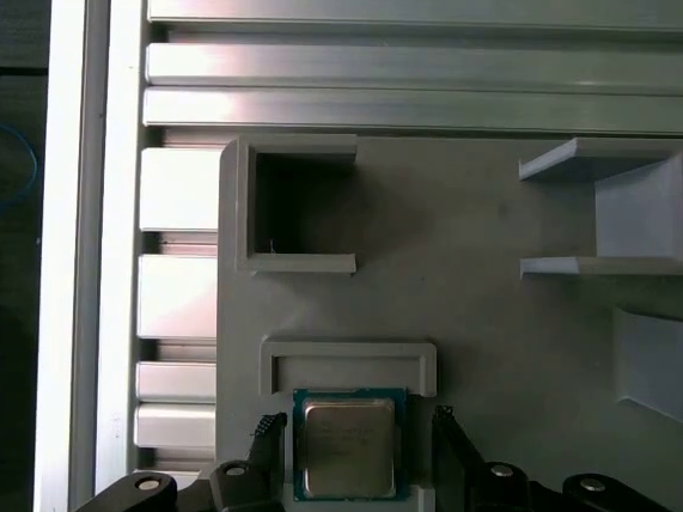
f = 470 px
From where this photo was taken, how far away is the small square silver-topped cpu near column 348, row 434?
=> about 0.153 m
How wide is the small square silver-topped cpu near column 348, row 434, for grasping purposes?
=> about 0.030 m
